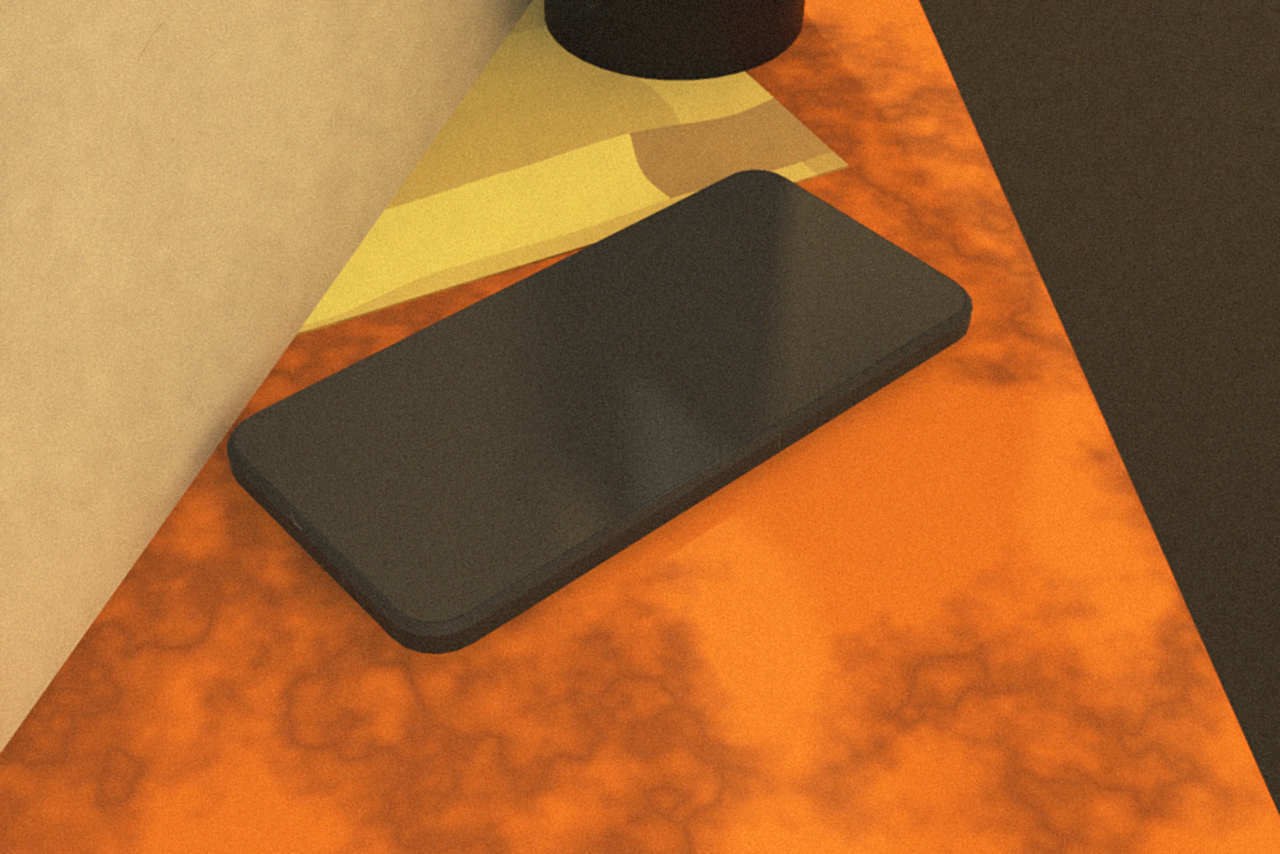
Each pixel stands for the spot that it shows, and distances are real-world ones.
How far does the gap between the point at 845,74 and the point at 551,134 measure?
87 mm

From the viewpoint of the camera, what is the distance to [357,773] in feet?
0.979

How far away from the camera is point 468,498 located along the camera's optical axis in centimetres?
33.6

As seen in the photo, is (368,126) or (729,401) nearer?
(729,401)

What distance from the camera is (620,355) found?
0.370 meters

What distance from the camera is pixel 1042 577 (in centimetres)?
33.5

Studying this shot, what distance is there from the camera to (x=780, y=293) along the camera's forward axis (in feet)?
1.267

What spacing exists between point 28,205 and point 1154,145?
189.0 cm

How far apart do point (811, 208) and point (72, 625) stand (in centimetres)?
19.7

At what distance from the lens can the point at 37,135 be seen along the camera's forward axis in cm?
27.3

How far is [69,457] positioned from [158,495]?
0.037 meters

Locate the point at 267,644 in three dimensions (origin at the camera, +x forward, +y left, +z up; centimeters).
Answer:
(32.0, 7.0, -4.1)

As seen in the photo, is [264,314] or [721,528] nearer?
[721,528]

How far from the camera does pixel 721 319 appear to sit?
379mm

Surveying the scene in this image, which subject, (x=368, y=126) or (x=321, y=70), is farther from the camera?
(x=368, y=126)

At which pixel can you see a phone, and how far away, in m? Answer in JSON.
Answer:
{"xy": [589, 404], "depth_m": 0.358}

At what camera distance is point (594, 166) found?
438 millimetres

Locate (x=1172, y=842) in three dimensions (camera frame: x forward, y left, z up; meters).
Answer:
(0.290, -0.091, -0.071)
